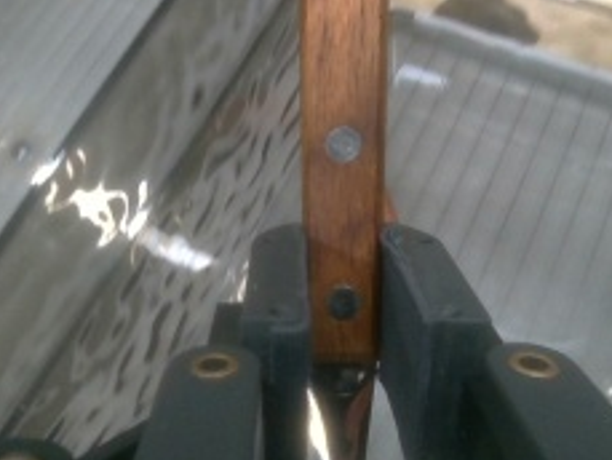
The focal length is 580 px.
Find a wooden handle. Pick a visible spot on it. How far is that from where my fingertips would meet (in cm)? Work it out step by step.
Where the fingertips would meet: at (336, 266), depth: about 11.2 cm
Wooden handle: at (343, 266), depth: about 8.5 cm
Ahead = object depth - fingertip depth = 8.5 - 11.2 = -2.7 cm
Right of the fingertips: about -0.1 cm
Down from the fingertips: about -0.2 cm
Total distance = sqrt(ahead^2 + right^2 + down^2) = sqrt((-2.7)^2 + (-0.1)^2 + (-0.2)^2) = 2.7 cm
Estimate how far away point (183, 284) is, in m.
0.20
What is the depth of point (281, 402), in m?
0.07
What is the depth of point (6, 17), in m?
0.27
